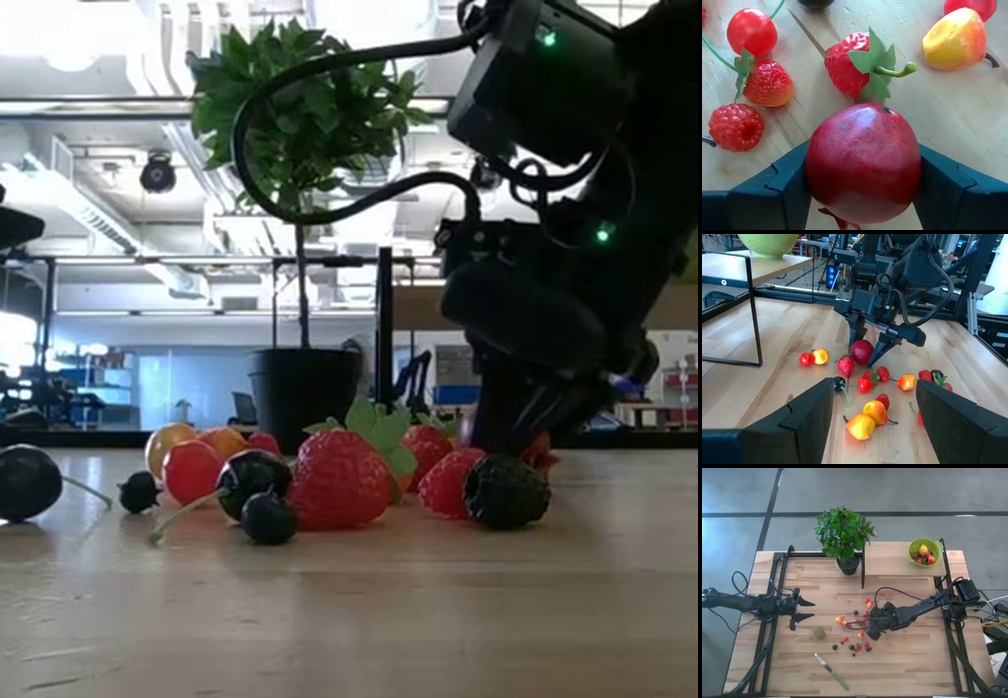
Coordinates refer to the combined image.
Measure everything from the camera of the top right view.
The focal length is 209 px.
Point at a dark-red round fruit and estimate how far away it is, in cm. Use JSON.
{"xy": [863, 162], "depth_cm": 6.9}
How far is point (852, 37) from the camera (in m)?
0.100
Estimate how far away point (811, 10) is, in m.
0.128
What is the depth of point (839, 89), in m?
0.107
